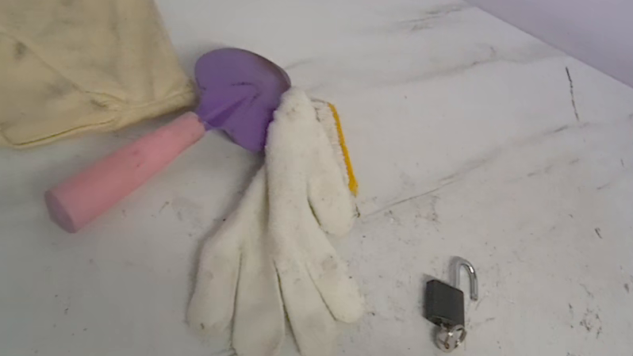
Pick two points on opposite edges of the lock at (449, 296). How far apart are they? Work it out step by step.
Real span ≈ 7.2 cm
Edges: (435, 343), (461, 258)
Span in pixels = √((461 − 435)² + (343 − 258)²) = 89 px
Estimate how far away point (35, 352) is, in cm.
27.5
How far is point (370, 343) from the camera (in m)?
0.37
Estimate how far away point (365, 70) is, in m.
0.46
